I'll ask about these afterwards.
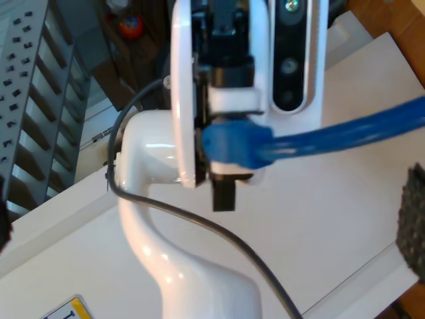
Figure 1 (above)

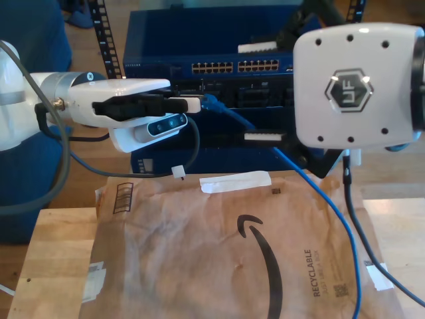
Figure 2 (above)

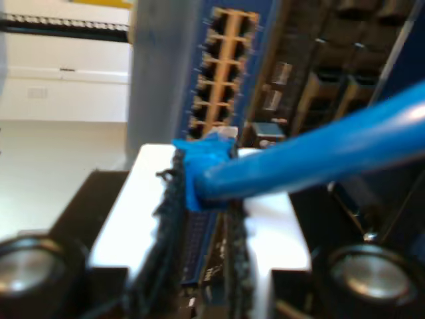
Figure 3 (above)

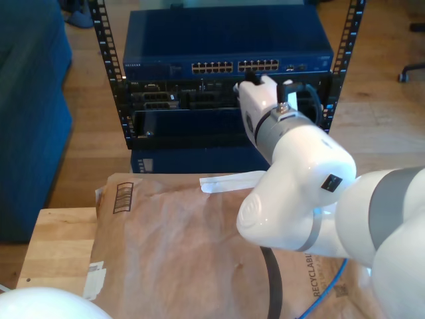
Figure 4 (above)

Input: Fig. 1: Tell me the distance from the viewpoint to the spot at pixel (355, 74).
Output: 1.78 metres.
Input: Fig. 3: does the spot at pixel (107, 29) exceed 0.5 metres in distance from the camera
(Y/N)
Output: Y.
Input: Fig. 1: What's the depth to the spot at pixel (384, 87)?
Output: 1.77 metres.
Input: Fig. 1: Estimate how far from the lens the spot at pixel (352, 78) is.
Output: 1.77 metres.
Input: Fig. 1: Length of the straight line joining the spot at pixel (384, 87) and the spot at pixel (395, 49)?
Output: 0.20 metres.
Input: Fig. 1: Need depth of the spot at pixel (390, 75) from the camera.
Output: 1.78 metres.
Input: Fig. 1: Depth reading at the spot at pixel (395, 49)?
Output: 1.82 metres.
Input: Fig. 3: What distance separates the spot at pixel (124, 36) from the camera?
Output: 0.85 metres.
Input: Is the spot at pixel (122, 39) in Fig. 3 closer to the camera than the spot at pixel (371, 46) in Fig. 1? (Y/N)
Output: Y.
